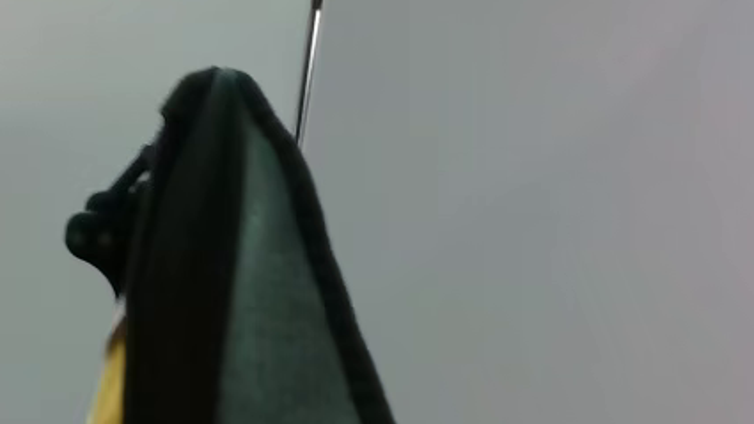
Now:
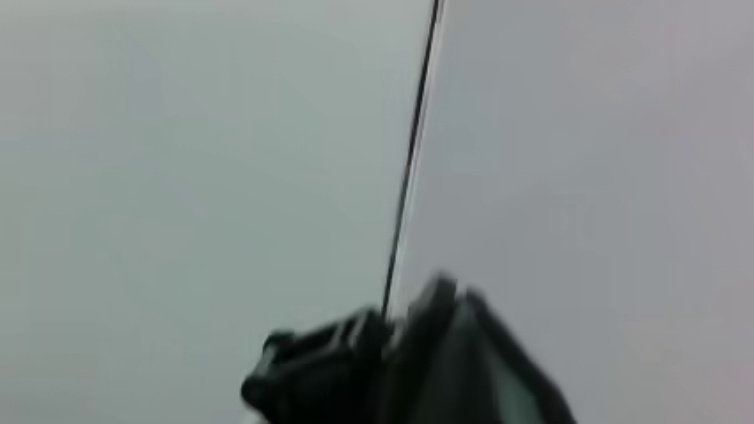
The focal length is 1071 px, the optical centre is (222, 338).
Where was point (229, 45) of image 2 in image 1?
[102, 149]
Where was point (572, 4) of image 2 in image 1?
[421, 112]
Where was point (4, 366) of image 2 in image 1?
out of view
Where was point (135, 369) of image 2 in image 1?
out of view
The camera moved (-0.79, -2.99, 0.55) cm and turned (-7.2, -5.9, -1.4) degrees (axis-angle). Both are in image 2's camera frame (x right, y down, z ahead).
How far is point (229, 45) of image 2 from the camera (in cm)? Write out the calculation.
Same point in image 1: (102, 149)
Lens distortion: small
With the camera's turn undone = (102, 149) rotated by (7.2, 5.9, 1.4) degrees = (217, 6)
Disparity in y = 6 - 45 = -39 px
Pixels from centre = 6 - 338 = -332 px
Depth = (focal length · move down - pixels from centre · move ahead) / disparity = (1071 · (-2.99) - (-332) · 0.55) / (-39) = (-3202.29 - (-182.6)) / (-39) = -3019.69 / (-39) = 77.4 cm
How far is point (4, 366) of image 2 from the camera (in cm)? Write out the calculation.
Same point in image 1: out of view, so can't triangulate
Depth ≈ 74.1 cm
